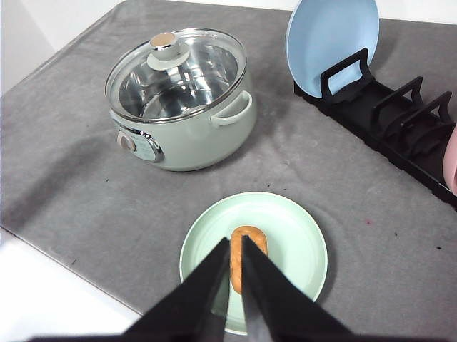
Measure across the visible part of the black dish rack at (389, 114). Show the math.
Actual size ≈ 12.8 cm
Edges: (374, 149), (421, 84)
Size in the image = √((421 - 374)² + (149 - 84)²) = 80 px
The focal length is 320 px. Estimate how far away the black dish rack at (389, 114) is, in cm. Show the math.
Depth = focal length · actual size / size in the image = 320 · 12.8 / 80 = 51.2 cm
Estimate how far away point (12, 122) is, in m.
0.771
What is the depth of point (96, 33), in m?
0.978
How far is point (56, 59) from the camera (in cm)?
92.0
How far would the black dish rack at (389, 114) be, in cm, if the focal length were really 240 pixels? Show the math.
Depth = focal length · actual size / size in the image = 240 · 12.8 / 80 = 38.4 cm
